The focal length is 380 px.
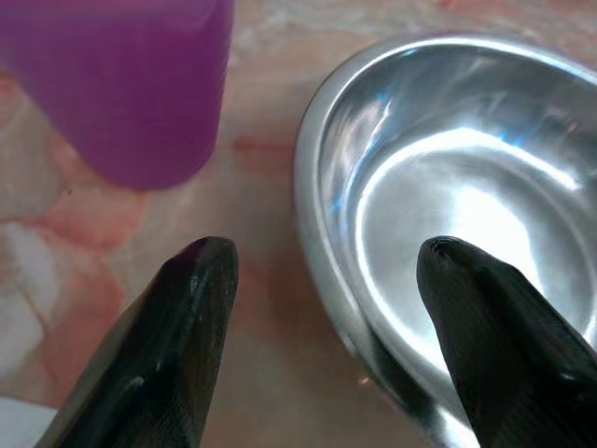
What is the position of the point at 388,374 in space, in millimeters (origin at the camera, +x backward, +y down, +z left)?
(-89, 35, -20)

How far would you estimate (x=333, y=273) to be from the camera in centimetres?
9.8

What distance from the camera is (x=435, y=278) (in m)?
0.095

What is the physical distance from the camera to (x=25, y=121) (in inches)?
6.24

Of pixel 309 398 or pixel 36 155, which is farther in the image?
pixel 36 155

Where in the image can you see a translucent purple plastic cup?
(121, 80)

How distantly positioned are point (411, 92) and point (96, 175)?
0.437ft

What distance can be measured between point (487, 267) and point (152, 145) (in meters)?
0.105

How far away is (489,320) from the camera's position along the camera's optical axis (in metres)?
0.070

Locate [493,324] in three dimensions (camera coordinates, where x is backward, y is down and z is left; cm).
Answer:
(-6.9, 1.8, -3.5)

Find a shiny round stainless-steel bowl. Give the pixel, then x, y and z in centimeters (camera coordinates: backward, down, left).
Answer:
(447, 215), at (-17.1, -0.4, -6.5)

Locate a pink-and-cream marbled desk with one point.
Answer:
[266, 197]

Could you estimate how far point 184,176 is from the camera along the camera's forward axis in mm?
152

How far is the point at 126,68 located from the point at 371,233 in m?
0.106

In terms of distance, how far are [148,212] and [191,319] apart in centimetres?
9.4

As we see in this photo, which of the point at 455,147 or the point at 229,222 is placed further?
the point at 455,147

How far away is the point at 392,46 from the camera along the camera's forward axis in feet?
0.474

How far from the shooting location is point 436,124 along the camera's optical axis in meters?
0.175

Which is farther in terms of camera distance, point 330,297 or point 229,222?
point 229,222

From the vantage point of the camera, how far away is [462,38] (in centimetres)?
15.3
